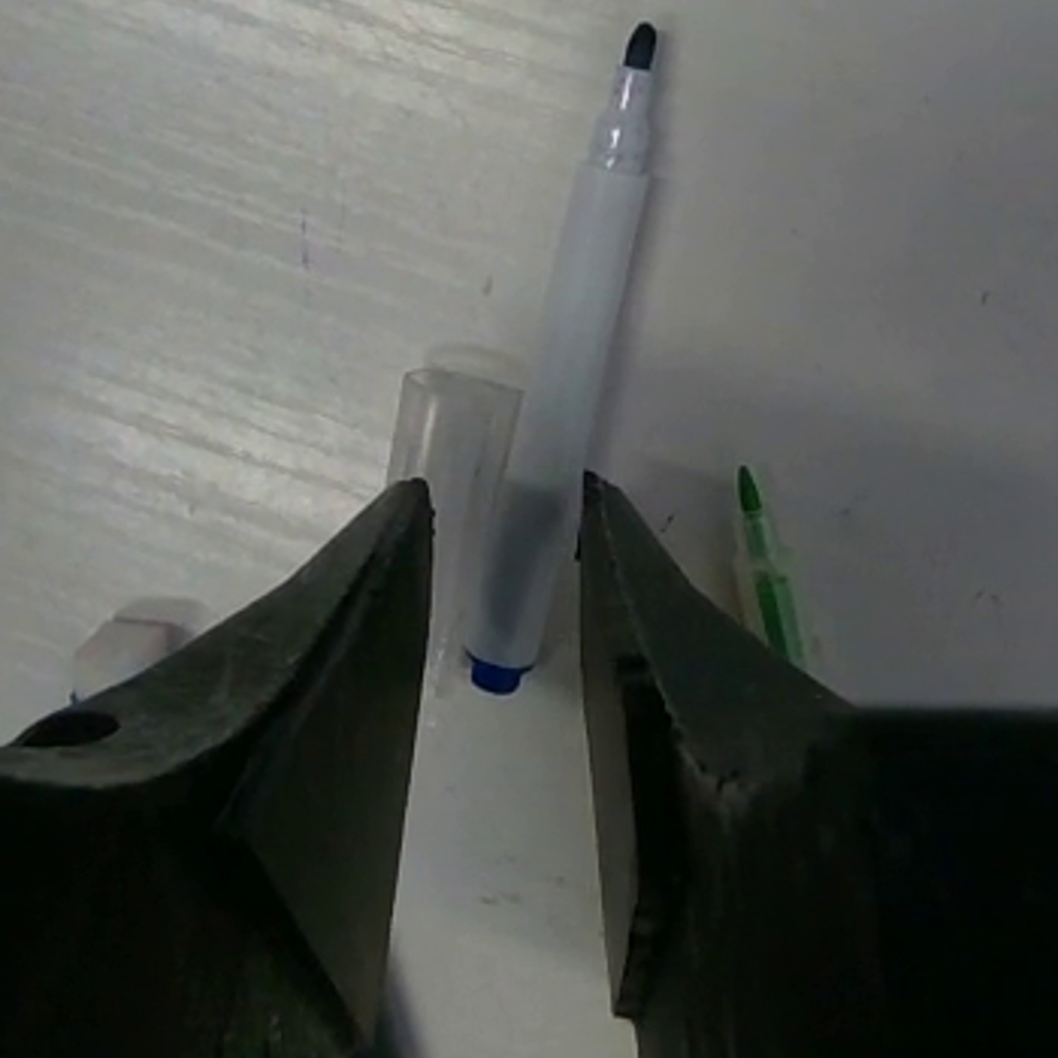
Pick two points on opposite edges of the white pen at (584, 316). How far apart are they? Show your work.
Physical size ≈ 9.0 cm
Edge pixels: (493, 689), (655, 32)
Size in the image = √((655 - 493)² + (689 - 32)²) = 677 px
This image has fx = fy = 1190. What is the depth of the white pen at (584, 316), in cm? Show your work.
Depth = focal length · physical size / size in the image = 1190 · 9.0 / 677 = 15.8 cm
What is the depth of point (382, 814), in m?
0.115
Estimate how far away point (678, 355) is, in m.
0.153
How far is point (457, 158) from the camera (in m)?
0.150
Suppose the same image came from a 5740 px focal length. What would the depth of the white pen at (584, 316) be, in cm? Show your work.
Depth = focal length · physical size / size in the image = 5740 · 9.0 / 677 = 76.3 cm
